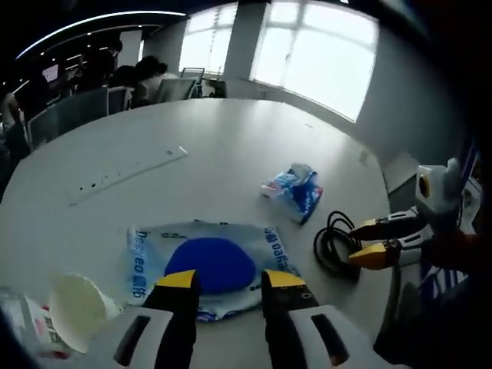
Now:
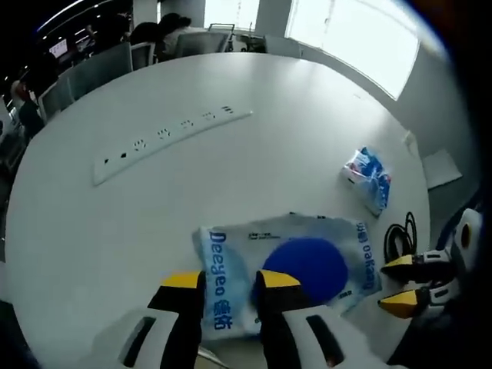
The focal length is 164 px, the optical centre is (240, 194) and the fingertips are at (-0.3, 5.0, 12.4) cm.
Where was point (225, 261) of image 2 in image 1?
[145, 250]
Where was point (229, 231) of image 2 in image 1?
[149, 231]
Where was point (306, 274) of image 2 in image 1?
[205, 267]
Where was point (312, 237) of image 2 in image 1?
[214, 237]
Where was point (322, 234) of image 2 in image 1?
[225, 236]
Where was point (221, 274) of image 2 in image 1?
[140, 257]
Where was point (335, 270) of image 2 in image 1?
[239, 265]
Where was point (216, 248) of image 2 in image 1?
[139, 240]
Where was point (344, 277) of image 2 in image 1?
[252, 272]
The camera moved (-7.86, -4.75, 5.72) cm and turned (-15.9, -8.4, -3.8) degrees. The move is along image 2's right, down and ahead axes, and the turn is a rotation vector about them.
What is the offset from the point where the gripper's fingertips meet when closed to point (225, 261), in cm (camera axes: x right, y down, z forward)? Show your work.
Same point in image 1: (145, 250)
Lens distortion: too large to triangulate
Depth by eye ≈ 13.9 cm
Right of the camera ≈ -1.4 cm
Down from the camera ≈ 6.1 cm
From the fingertips = (right, down, depth) − fingertips = (-1.4, 6.1, 13.9) − (-0.3, 5.0, 12.4) = (-1.1, 1.1, 1.5) cm
Between the fingers? maybe
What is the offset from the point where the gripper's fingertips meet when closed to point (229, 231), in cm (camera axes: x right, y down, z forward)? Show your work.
Same point in image 1: (149, 231)
Lens distortion: too large to triangulate
Depth by eye ≈ 15.3 cm
Right of the camera ≈ -1.1 cm
Down from the camera ≈ 3.6 cm
From the fingertips = (right, down, depth) − fingertips = (-1.1, 3.6, 15.3) − (-0.3, 5.0, 12.4) = (-0.8, -1.4, 2.9) cm
Between the fingers? no
